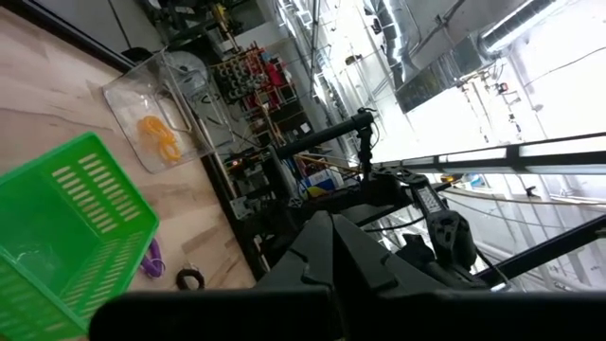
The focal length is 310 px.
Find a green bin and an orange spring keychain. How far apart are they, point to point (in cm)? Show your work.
Green bin: at (79, 219), depth: about 31.1 cm
Orange spring keychain: at (152, 126), depth: about 53.7 cm
Gap in the image plane: about 13.5 cm
Depth gap = 53.7 - 31.1 = 22.6 cm
Distance = sqrt(gap in the image plane^2 + depth gap^2) = sqrt(13.5^2 + 22.6^2) = 26.3 cm
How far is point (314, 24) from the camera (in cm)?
414.2
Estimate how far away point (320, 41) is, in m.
4.203
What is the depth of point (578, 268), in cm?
262.9
